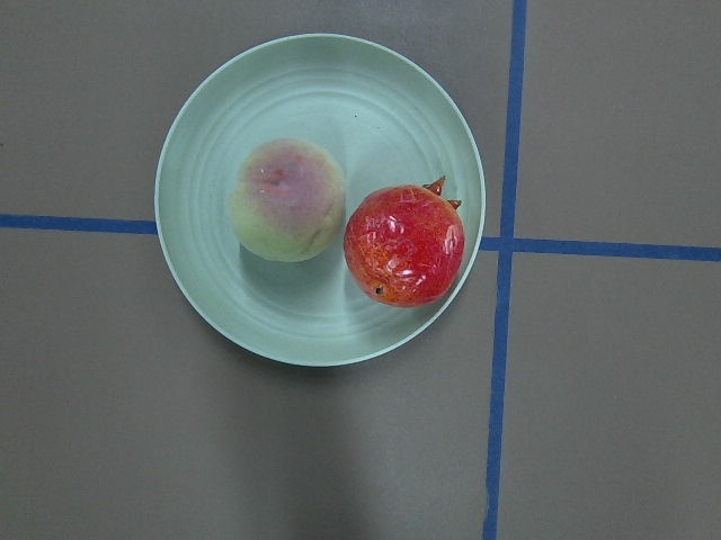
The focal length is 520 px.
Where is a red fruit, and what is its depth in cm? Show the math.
Position in the image: (404, 245)
Endpoints: (393, 186), (419, 305)
Apparent size = √((419 - 393)² + (305 - 186)²) = 122 px
Actual size ≈ 7.4 cm
Depth = focal length × actual size / apparent size = 520 × 7.4 / 122 = 31.5 cm
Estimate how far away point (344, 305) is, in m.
0.386
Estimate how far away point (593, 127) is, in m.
0.383
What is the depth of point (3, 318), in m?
0.399
